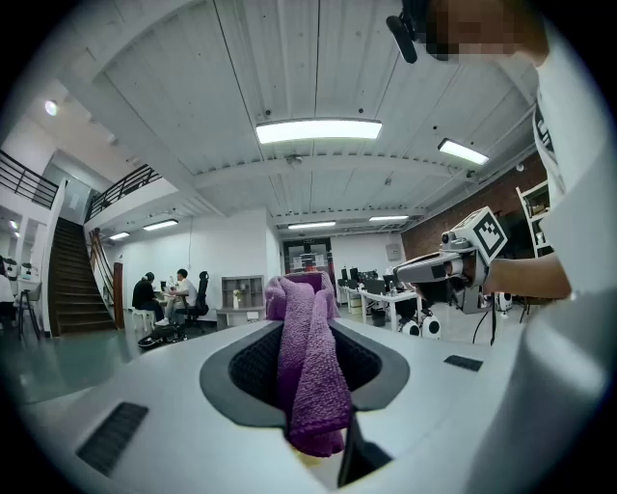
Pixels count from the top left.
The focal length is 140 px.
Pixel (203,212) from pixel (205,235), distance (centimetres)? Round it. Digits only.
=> 60
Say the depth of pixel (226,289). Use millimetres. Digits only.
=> 2671
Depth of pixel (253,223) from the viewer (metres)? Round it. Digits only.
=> 3.01
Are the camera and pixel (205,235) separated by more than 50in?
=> Yes
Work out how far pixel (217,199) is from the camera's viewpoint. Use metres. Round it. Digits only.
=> 2.60
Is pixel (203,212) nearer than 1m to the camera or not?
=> No
